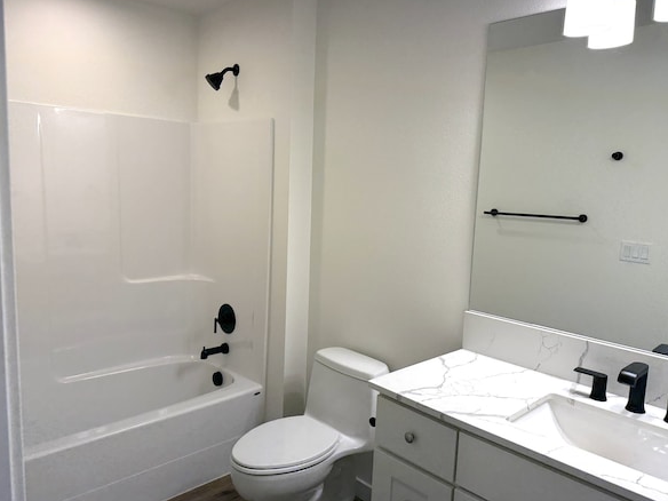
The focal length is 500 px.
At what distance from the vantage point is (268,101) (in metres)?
2.60

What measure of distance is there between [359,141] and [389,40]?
0.46 m

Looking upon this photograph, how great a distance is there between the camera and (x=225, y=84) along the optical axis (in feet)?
9.47

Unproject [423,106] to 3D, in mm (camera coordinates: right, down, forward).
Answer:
(380, -609, 2098)

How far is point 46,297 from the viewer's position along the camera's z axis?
104 inches

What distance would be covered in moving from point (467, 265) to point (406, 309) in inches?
14.6

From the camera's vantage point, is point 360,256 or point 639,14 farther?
point 360,256

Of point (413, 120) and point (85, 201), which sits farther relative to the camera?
point (85, 201)

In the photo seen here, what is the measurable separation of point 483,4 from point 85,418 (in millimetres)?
2820

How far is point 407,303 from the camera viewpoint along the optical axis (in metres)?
2.23

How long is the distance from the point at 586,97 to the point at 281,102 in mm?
1434

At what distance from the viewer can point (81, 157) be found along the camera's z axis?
106 inches

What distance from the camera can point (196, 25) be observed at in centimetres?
308

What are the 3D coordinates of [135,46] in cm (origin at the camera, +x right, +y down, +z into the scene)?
(-115, -118, 286)

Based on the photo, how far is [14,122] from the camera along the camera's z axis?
245 centimetres

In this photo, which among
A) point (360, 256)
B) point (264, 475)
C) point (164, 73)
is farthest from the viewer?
point (164, 73)

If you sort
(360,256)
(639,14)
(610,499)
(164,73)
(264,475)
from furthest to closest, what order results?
(164,73) > (360,256) > (264,475) > (639,14) > (610,499)

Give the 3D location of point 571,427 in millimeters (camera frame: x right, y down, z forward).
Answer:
(732, 545, 1538)

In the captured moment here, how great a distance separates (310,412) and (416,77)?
1612mm

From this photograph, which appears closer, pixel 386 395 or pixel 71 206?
pixel 386 395

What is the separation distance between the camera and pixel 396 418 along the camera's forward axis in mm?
1547

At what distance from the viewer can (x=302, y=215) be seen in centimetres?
262

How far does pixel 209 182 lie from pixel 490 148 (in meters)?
1.78
